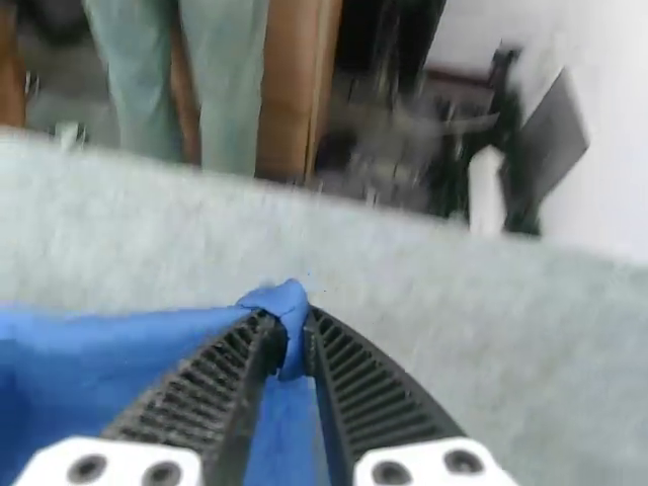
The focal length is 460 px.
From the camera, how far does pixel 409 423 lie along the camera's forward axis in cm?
8.7

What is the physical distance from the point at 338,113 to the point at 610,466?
1.271m

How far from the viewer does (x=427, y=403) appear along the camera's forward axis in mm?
90

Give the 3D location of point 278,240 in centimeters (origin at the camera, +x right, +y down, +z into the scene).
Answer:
(-3.0, 0.2, 34.6)

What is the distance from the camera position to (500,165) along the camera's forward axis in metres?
1.185

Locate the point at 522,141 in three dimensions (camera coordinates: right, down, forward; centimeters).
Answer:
(53.8, -25.4, 121.2)

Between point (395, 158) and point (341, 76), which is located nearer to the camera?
point (395, 158)

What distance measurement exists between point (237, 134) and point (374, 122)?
0.585 metres

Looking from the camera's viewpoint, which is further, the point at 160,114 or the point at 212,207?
the point at 160,114

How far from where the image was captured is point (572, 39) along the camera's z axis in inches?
40.29

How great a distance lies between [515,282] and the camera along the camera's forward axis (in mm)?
344

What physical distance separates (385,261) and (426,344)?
6.7 centimetres

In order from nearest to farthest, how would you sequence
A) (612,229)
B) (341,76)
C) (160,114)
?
(612,229)
(160,114)
(341,76)

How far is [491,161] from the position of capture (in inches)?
46.92

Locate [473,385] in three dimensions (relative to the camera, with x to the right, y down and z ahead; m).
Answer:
(0.102, 0.097, 0.303)

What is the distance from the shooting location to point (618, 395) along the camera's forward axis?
1.008ft

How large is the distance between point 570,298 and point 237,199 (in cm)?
26.2

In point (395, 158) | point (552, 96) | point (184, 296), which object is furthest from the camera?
point (395, 158)

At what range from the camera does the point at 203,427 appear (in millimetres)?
84

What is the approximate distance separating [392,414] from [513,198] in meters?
1.142

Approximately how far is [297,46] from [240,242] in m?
0.808

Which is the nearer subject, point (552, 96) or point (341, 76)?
point (552, 96)

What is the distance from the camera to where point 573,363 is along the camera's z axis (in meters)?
0.316
